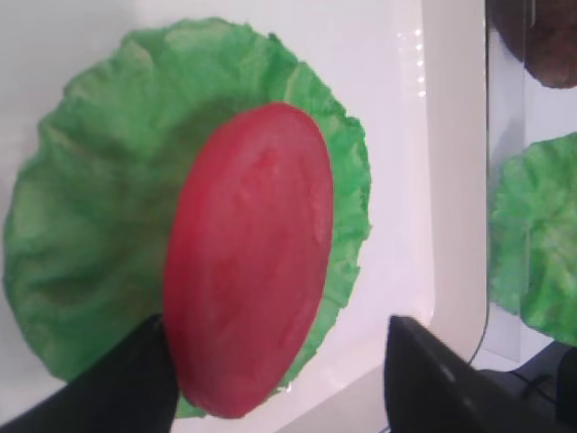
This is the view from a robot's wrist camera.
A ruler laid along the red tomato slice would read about 77 mm.
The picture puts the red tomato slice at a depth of 115 mm.
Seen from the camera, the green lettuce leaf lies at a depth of 127 mm.
